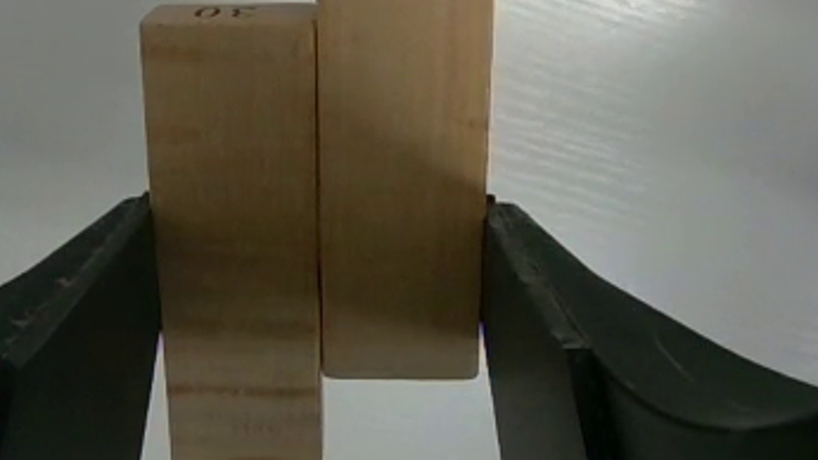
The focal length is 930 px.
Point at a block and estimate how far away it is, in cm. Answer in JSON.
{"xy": [228, 72], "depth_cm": 12.8}
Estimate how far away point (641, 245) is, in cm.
27.4
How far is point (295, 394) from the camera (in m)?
0.143
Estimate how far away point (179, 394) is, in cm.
14.2
